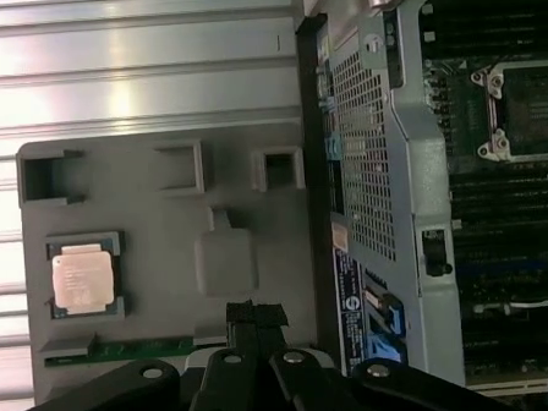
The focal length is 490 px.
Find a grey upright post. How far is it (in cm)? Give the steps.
Location: (228, 255)
Edges: (195, 255), (254, 252)
Span in pixels = √((254 − 195)² + (255 − 252)²) = 59 px
True span ≈ 2.8 cm
Depth = focal length × true span / span in pixels = 490 × 2.8 / 59 = 23.3 cm
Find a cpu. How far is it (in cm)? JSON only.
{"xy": [87, 277], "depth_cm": 34.8}
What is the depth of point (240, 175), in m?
0.37
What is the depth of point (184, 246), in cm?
36.6
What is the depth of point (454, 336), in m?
0.20
